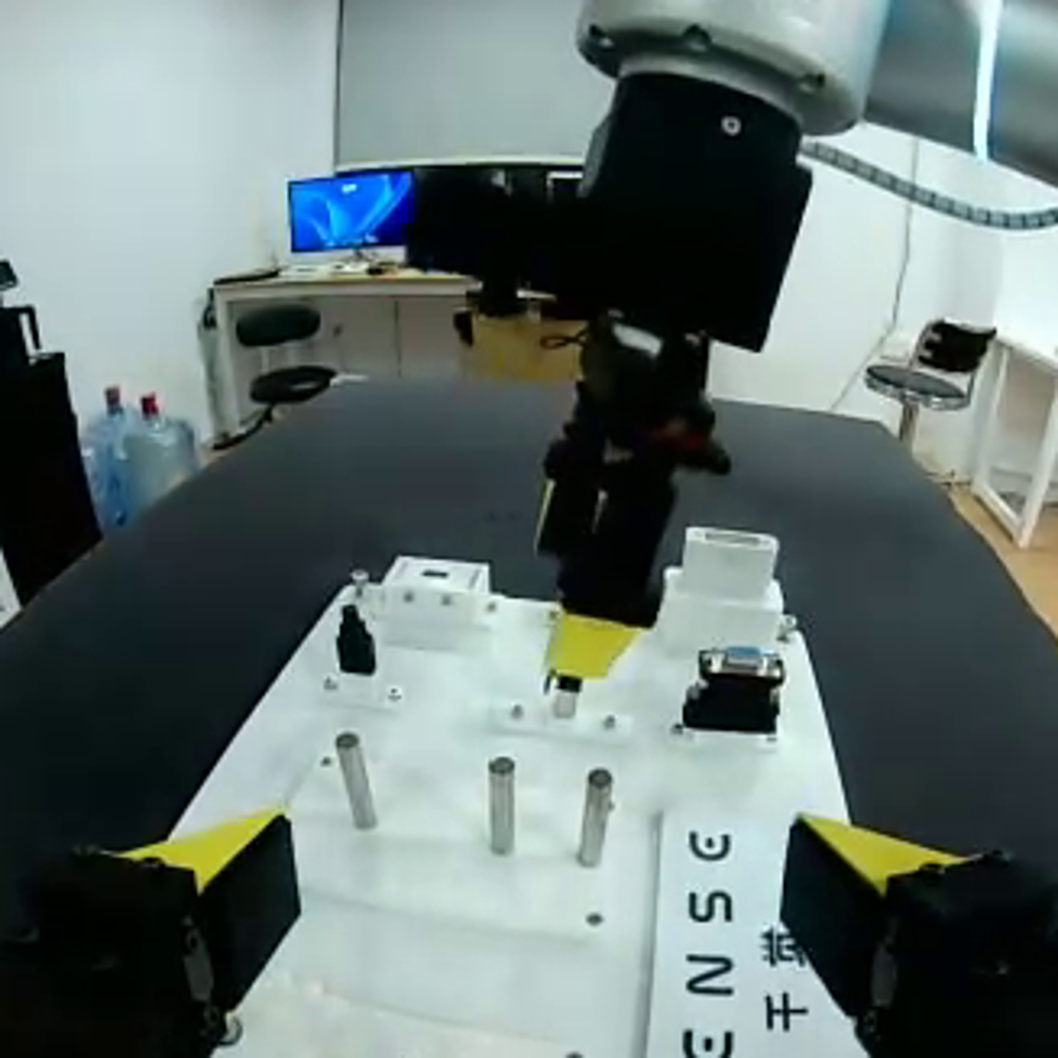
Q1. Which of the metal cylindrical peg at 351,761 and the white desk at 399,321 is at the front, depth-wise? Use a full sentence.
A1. For the metal cylindrical peg at 351,761 versus the white desk at 399,321, closer to the camera is the metal cylindrical peg.

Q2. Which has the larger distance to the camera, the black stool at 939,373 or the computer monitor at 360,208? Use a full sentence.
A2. As for the black stool at 939,373 and the computer monitor at 360,208, the farther away is the computer monitor.

